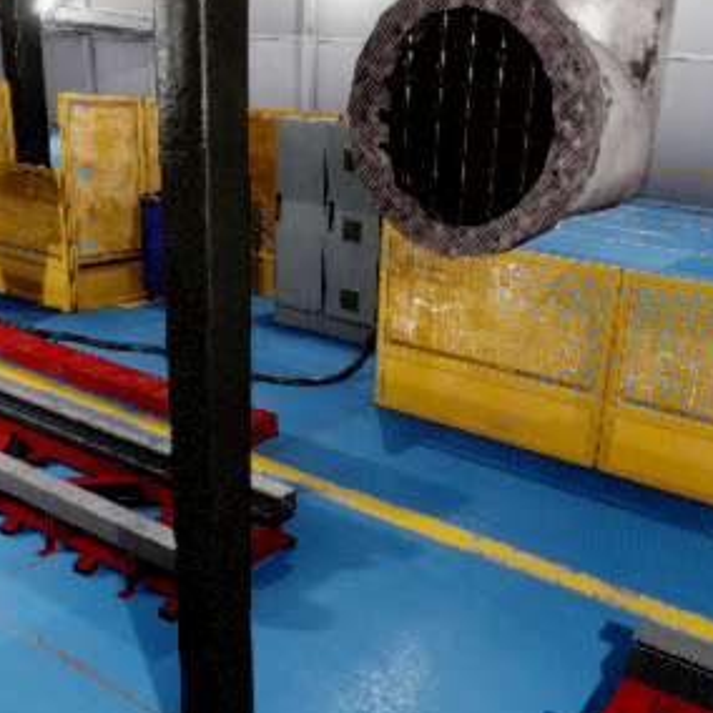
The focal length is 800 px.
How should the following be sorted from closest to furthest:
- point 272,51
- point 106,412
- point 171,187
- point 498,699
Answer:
point 171,187 → point 498,699 → point 106,412 → point 272,51

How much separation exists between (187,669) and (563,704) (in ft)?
5.44

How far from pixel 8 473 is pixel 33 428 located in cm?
91

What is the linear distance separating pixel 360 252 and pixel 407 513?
372 cm

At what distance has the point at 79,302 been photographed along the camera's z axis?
9.18m

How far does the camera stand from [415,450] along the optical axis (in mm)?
5991

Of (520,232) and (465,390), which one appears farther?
(465,390)

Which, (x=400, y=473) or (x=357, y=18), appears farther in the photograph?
(x=357, y=18)

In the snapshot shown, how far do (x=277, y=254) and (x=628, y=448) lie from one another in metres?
4.65

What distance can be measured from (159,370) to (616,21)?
6.19 m

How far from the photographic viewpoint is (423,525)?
16.2 ft

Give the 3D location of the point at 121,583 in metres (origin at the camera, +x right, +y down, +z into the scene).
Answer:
(-1.18, 1.19, 4.35)

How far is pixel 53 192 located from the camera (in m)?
8.89

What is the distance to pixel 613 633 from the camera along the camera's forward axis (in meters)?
3.93

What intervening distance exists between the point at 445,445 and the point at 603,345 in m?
1.43

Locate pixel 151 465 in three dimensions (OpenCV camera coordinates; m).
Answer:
(-1.18, 0.66, 4.98)

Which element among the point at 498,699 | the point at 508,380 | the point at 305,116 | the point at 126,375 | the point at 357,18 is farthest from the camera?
the point at 357,18

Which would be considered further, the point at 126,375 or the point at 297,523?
the point at 126,375

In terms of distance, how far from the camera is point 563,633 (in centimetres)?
393

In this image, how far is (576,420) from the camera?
5.79 m

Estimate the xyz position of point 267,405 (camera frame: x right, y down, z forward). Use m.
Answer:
(-0.69, 0.41, 6.77)

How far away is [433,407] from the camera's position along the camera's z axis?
6.55 metres

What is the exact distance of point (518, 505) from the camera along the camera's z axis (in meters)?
5.20
